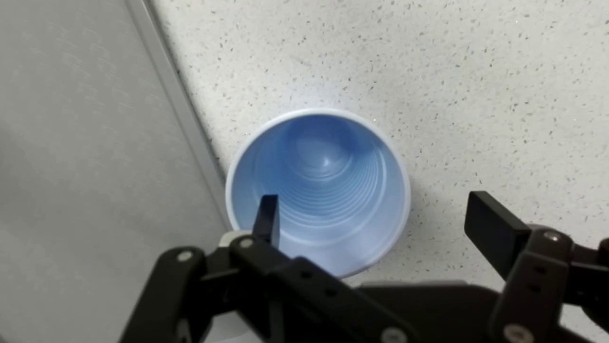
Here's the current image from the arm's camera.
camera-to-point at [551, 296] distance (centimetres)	8.3
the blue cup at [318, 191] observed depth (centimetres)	25.1
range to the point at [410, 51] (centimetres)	25.4
